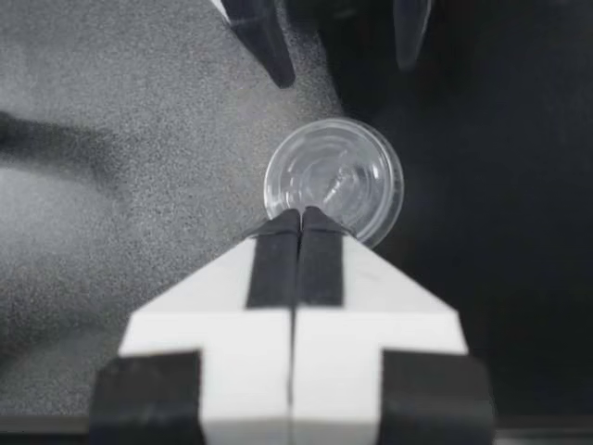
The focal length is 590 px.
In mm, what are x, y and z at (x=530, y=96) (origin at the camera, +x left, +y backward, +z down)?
(-77, -191, -44)

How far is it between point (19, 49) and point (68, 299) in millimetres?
123

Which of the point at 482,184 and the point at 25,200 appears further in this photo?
the point at 25,200

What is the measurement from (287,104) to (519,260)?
101 mm

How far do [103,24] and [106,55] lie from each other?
0.56 inches

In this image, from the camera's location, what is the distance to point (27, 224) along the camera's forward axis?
0.893 feet

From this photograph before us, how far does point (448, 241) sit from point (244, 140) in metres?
0.09

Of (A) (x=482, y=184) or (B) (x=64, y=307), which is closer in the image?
(A) (x=482, y=184)

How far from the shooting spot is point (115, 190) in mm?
255

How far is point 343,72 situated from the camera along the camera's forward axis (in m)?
0.22

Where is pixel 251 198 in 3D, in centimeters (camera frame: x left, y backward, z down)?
(1.6, -22.9, -1.2)

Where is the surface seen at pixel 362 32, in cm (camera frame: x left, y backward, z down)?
(-2.5, -21.5, -7.2)

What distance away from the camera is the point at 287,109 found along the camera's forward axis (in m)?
0.23

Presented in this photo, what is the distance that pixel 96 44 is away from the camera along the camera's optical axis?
10.38 inches

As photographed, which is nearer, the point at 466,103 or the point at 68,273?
the point at 466,103

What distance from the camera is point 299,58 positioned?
224 mm

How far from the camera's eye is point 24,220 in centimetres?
27.3

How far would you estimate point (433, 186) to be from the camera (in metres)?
0.20

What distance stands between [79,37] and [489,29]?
0.586 feet

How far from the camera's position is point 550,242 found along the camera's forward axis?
187 mm

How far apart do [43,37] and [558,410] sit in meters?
0.26
